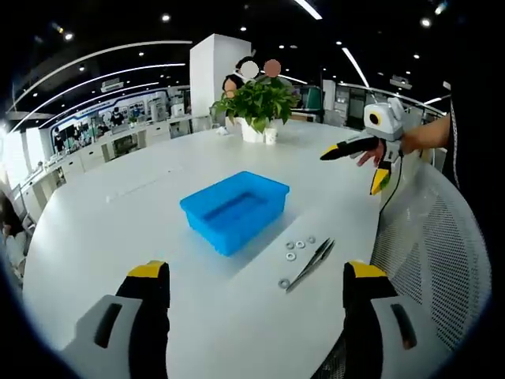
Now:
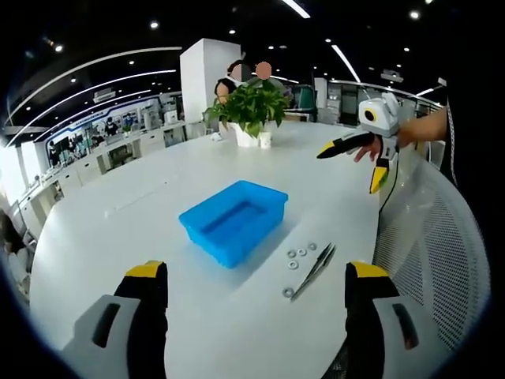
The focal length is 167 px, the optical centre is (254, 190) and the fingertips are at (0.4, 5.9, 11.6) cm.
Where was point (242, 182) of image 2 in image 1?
[245, 173]
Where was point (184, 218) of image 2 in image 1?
[185, 203]
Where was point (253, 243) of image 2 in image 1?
[252, 233]
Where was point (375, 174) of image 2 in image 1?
[377, 175]
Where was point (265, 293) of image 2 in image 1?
[262, 283]
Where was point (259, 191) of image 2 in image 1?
[261, 182]
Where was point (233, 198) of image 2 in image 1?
[235, 188]
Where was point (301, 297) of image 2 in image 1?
[296, 288]
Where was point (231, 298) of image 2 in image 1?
[228, 286]
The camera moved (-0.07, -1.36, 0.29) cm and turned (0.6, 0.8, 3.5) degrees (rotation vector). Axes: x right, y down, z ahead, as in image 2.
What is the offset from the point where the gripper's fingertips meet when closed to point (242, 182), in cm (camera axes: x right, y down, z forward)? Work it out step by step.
Match in image 1: (245, 173)
Lens distortion: small
Corrected for the turn = (245, 173) rotated by (-0.6, -0.8, -3.5) degrees = (242, 175)
Disparity in y = 175 - 182 = -7 px, too small to triangulate
Depth ≈ 36.2 cm
Right of the camera = (x - centre x) * depth / focal length = (242 - 254) * 36.2 / 167 = -2.6 cm
Down from the camera = (y - centre y) * depth / focal length = (182 - 190) * 36.2 / 167 = -1.7 cm
From the fingertips = (right, down, depth) - fingertips = (-2.6, -1.7, 36.2) - (0.4, 5.9, 11.6) = (-3.0, -7.6, 24.6) cm
Is that point where the fingertips would close? no
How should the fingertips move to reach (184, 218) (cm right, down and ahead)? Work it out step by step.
Match in image 1: (185, 203)
Lens distortion: small
Corrected for the turn = (185, 203) rotated by (-0.6, -0.8, -3.5) degrees = (183, 209)
Disparity in y = 209 - 218 = -9 px, too small to triangulate
Depth ≈ 26.5 cm
Right of the camera ≈ -12.1 cm
Down from the camera ≈ 4.9 cm
From the fingertips = (right, down, depth) - fingertips = (-12.1, 4.9, 26.5) - (0.4, 5.9, 11.6) = (-12.5, -1.0, 14.9) cm
Is that point where the fingertips would close? no
